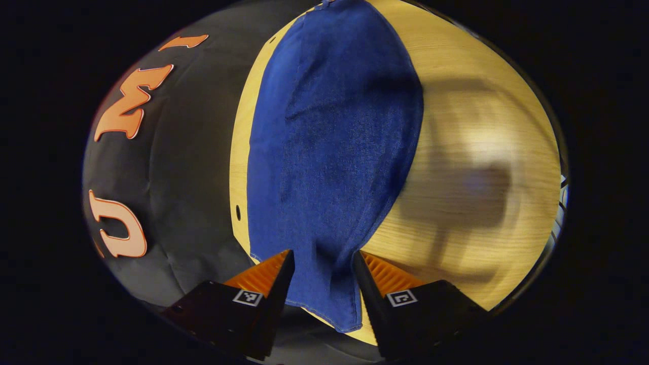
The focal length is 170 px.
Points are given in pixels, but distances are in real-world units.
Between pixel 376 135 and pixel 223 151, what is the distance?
2.072 feet

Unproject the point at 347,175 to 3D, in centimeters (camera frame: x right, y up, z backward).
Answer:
(2.5, 1.2, -17.4)

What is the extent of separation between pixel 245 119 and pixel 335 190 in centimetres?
44.2

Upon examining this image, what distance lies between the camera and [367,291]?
0.290ft

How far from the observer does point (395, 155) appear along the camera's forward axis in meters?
0.13

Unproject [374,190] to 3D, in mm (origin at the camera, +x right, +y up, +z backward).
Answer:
(49, -5, -150)

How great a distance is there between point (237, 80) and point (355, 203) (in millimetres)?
743

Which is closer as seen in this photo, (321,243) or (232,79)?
(321,243)

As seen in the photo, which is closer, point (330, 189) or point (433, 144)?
point (433, 144)

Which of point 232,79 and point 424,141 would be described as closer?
point 424,141

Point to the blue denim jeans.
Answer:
[332, 152]

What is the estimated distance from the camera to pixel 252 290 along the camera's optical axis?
0.250 feet

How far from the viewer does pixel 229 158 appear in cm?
59.1

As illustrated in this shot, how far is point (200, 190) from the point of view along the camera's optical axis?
0.50 m

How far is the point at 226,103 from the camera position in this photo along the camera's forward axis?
1.642 feet

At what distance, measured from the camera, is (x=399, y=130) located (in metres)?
0.13

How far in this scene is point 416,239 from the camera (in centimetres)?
12.7

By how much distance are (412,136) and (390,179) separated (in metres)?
0.05
